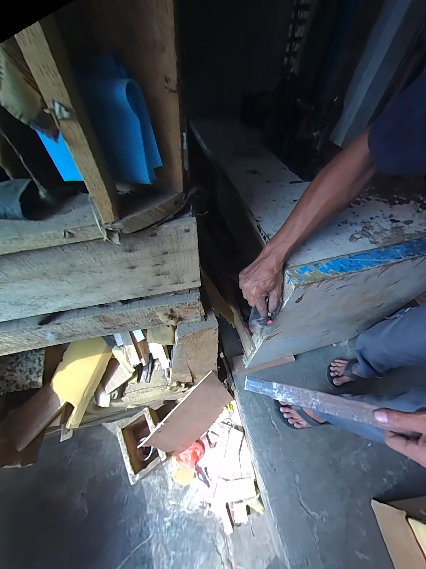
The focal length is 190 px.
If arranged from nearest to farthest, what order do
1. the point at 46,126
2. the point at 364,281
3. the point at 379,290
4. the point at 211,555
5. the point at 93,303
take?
the point at 46,126 → the point at 93,303 → the point at 364,281 → the point at 379,290 → the point at 211,555

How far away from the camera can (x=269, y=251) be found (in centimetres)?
40.5

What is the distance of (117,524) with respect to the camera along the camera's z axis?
73.8 centimetres

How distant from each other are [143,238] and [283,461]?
3.131 feet

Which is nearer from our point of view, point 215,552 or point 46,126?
point 46,126

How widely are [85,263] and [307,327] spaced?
624 mm

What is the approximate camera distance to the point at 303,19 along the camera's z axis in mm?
1603

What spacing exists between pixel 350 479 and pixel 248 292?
0.874 meters

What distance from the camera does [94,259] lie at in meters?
0.283

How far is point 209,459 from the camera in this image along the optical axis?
0.808 metres

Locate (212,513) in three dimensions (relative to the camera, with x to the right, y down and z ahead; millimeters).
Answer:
(-2, 878, 745)

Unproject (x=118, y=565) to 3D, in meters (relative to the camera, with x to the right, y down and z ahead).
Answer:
(-0.331, 0.987, 0.683)

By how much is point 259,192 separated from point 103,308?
55.1cm

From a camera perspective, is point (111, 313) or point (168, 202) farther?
point (111, 313)

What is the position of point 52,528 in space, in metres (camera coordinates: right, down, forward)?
(-0.610, 0.925, 0.738)

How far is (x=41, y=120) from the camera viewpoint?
151 millimetres

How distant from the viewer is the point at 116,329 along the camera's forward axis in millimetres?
439

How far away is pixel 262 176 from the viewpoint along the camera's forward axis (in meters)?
0.683

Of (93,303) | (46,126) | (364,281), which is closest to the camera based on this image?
(46,126)

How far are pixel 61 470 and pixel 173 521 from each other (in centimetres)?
51.7

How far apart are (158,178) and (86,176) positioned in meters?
0.091

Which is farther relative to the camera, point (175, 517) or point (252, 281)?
point (175, 517)

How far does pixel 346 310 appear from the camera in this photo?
24.00 inches
